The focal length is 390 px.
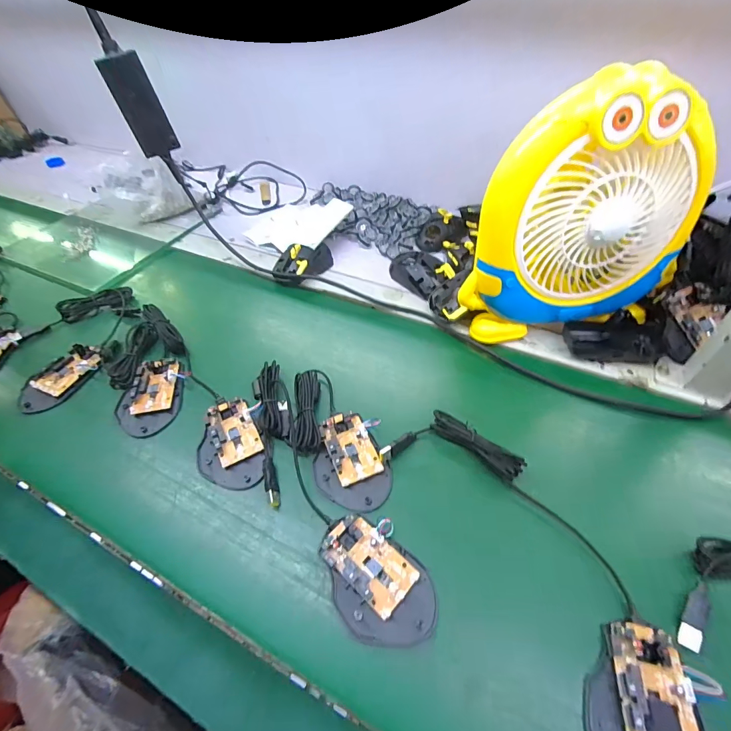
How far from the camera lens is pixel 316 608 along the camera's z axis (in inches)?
12.51

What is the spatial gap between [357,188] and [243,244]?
25.2cm

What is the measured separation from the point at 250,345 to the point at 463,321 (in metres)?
0.287

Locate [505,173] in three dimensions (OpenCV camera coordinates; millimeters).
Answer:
(139, -191, 390)

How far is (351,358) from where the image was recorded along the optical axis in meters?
0.509

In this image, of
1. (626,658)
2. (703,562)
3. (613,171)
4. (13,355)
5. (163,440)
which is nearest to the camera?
(626,658)

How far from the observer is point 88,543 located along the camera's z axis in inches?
14.14

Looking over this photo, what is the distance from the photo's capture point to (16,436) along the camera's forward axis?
18.21 inches

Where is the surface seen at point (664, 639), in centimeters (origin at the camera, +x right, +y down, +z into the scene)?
(21.5, 19.7, 28.2)

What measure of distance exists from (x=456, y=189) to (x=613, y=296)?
0.343 metres

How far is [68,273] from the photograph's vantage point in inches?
25.03

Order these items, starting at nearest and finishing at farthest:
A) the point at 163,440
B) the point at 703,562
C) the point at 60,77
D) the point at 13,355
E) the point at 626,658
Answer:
1. the point at 626,658
2. the point at 703,562
3. the point at 163,440
4. the point at 13,355
5. the point at 60,77

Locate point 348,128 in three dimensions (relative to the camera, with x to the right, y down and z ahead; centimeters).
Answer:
(-3.6, -50.6, 83.6)

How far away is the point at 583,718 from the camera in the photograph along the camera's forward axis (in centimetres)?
26.6

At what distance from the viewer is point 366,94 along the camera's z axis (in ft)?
2.767

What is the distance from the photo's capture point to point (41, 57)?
1011 millimetres

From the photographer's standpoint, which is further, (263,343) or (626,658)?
(263,343)

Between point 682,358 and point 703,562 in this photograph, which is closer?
point 703,562

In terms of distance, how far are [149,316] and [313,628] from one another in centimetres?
43.0

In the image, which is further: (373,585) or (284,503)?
(284,503)

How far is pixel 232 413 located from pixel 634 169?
47.5 centimetres

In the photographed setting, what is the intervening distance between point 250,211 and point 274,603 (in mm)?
692

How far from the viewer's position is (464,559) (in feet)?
1.099
